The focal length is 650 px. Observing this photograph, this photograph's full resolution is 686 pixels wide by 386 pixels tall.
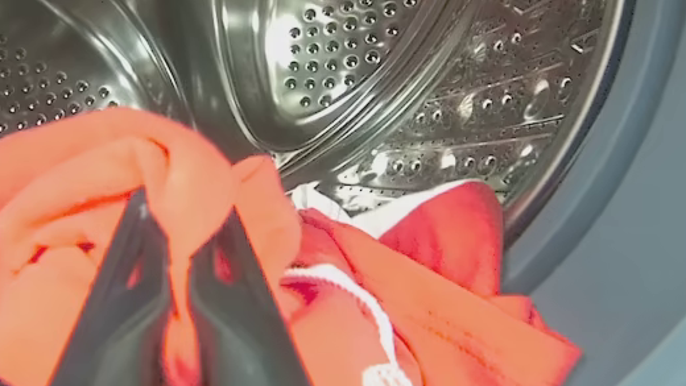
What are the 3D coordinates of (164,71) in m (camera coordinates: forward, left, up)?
(0.470, 0.133, 0.090)

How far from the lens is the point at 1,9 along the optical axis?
16.19 inches

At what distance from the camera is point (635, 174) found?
20.1 centimetres

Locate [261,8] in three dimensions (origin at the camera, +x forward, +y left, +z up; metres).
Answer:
(0.446, 0.055, 0.129)

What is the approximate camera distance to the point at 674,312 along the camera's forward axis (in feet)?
0.62

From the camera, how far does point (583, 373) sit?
0.696 feet

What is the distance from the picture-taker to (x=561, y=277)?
0.740 feet

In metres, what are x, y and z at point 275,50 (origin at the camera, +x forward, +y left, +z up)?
(0.457, 0.046, 0.101)

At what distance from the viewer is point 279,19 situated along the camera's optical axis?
44.7 cm

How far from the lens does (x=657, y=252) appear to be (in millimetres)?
193

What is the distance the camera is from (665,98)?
0.19 metres

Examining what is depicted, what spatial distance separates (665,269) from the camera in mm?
191
